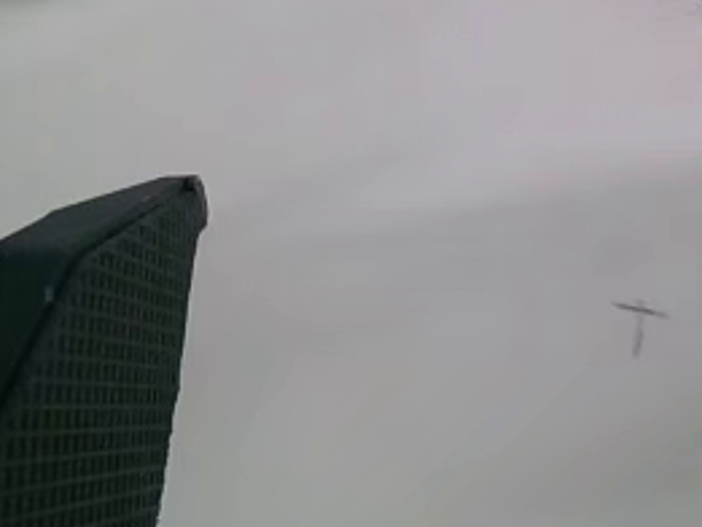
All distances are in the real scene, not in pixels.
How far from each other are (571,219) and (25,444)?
0.803 ft

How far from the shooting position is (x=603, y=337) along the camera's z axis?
26.6cm

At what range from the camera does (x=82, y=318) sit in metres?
0.08

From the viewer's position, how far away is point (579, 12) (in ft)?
1.22

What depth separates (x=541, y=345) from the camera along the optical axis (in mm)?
267

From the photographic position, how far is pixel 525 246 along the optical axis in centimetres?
29.3

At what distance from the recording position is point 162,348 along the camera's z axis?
0.304 feet

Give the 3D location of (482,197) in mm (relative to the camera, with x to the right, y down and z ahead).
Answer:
(39, -19, 309)

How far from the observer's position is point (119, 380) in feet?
0.27

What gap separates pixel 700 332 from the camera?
10.34 inches

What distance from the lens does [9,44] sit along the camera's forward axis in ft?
1.34

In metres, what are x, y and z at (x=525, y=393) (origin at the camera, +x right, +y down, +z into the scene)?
(0.042, 0.031, 0.257)

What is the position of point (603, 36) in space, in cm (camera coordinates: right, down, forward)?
(8.8, -7.9, 35.8)
